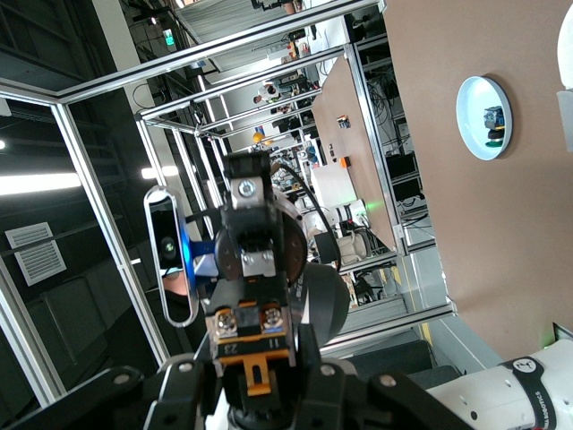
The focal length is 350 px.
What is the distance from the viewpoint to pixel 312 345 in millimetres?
135

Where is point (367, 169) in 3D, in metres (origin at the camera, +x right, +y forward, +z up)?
(0.496, 2.183, 0.294)

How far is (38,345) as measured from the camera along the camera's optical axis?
2.702 ft

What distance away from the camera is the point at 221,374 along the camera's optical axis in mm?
119

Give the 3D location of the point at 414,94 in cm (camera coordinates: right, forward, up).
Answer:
(40.6, 111.0, 39.3)

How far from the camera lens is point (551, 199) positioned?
63.8cm

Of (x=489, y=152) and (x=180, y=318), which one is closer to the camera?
(x=180, y=318)

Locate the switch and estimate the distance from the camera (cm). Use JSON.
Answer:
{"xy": [255, 345], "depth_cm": 11.6}

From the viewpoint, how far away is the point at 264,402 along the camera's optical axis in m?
0.117

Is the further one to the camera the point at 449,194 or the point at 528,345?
the point at 449,194

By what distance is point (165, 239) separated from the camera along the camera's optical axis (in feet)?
0.919

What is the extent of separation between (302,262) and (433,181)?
1087 mm

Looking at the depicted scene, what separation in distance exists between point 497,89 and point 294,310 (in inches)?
25.73

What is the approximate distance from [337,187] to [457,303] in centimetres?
170.0

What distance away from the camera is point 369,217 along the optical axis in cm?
257.3

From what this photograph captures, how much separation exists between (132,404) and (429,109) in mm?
1118

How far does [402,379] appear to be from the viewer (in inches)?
4.33

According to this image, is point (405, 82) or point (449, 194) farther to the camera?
point (405, 82)
